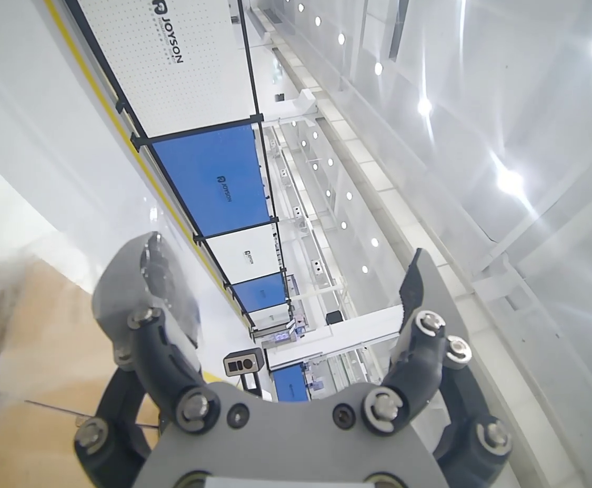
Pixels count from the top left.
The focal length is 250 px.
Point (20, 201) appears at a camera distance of 36.4 centimetres.
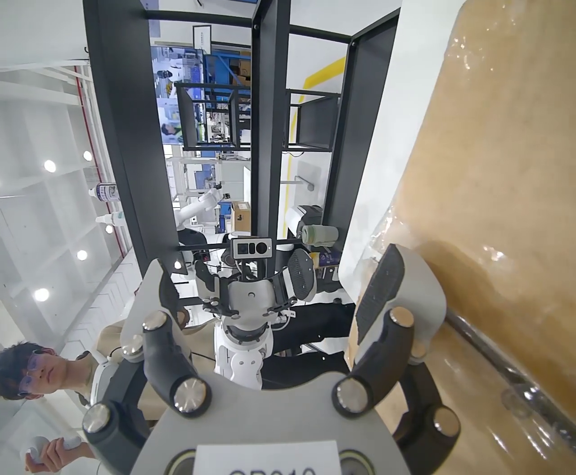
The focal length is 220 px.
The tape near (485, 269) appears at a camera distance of 7.5 centimetres.
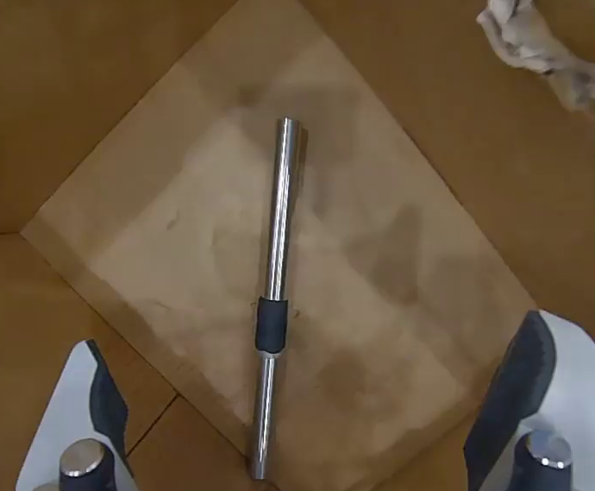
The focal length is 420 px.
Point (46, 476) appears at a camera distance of 8.1 centimetres.
